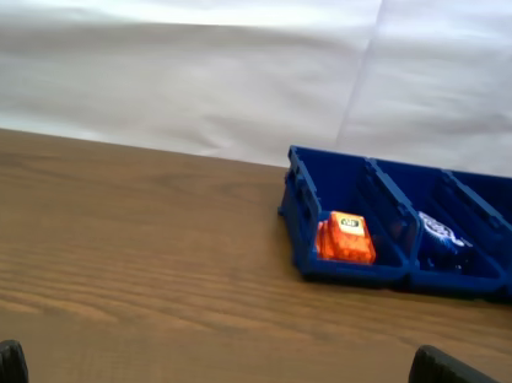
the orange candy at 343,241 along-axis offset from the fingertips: 27.4 cm
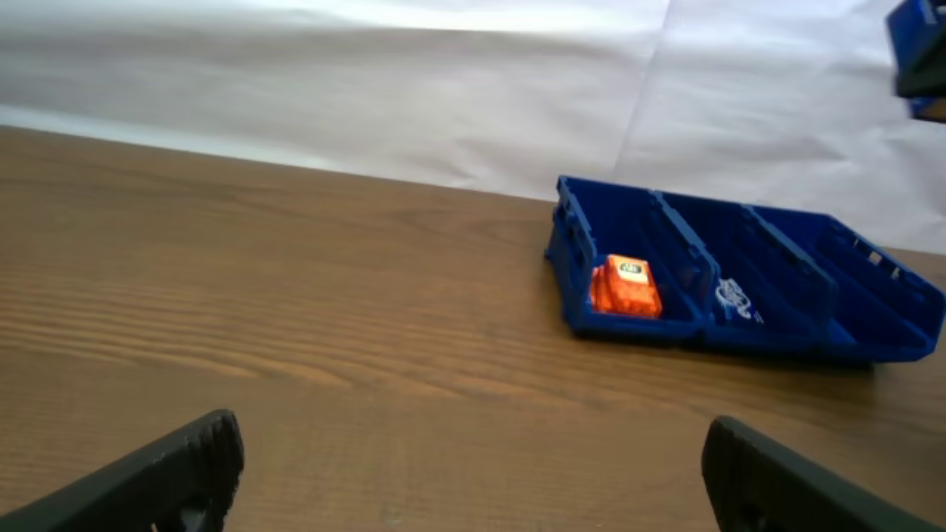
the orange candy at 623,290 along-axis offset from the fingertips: 27.4 cm
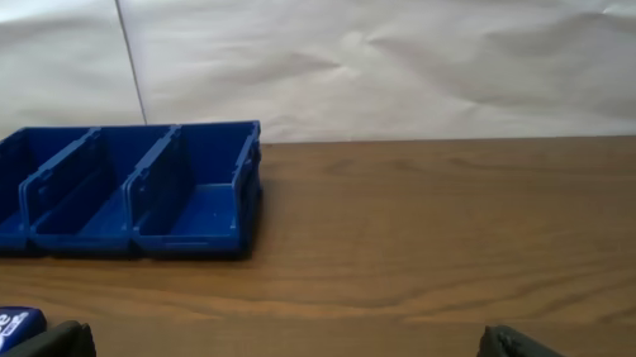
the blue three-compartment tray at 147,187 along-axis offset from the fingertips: 26.9 cm
